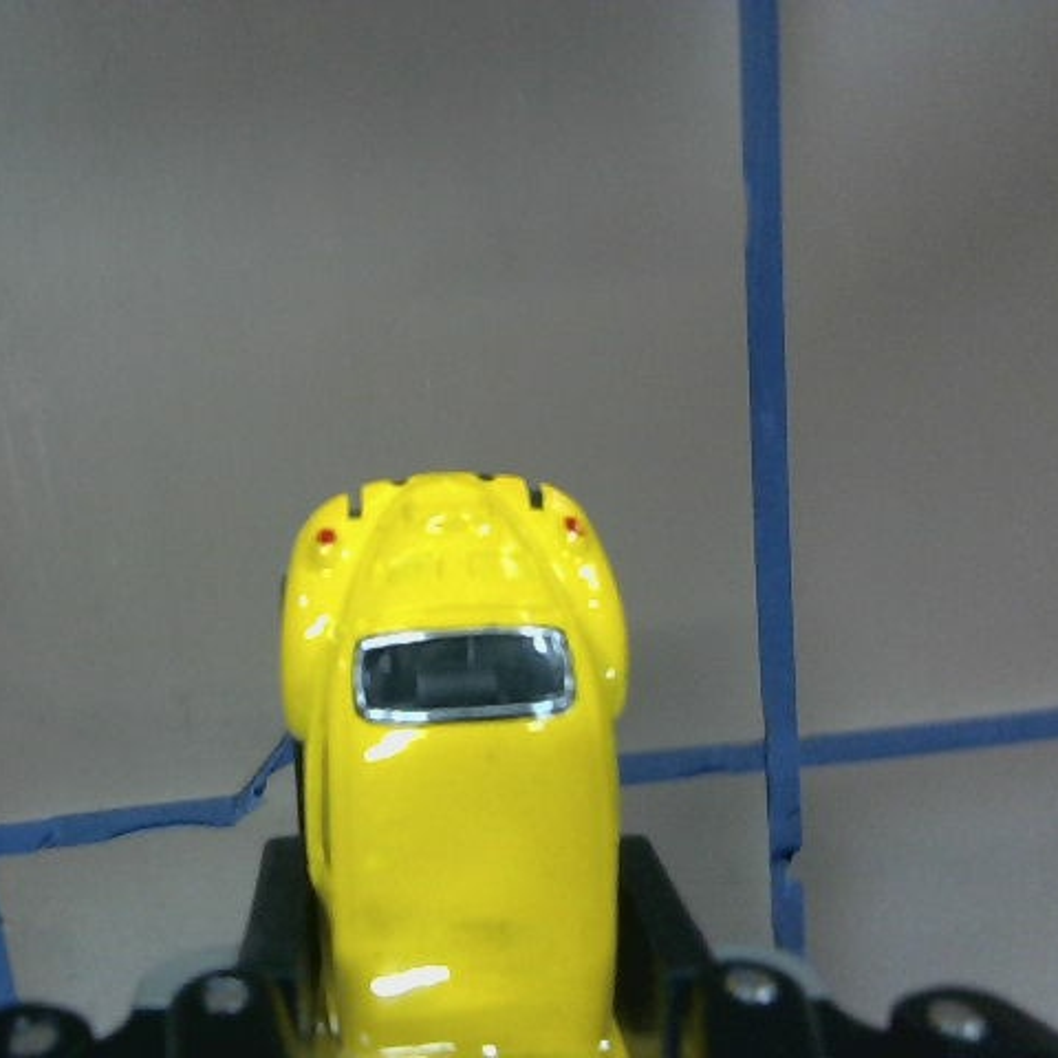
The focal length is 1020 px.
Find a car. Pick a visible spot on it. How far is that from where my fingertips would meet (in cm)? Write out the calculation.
Where the fingertips would meet: pixel (459, 905), depth ≈ 16.0 cm
Car: pixel (452, 649), depth ≈ 13.2 cm
Ahead = object depth − fingertip depth = 13.2 − 16.0 = -2.8 cm
Right of the fingertips ≈ -0.3 cm
Down from the fingertips ≈ -4.4 cm
Total distance = √(ahead² + right² + down²) = √((-2.8)² + (-0.3)² + (-4.4)²) = 5.2 cm
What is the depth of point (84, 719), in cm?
29.1
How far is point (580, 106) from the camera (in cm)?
26.3
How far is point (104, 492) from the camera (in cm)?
27.9
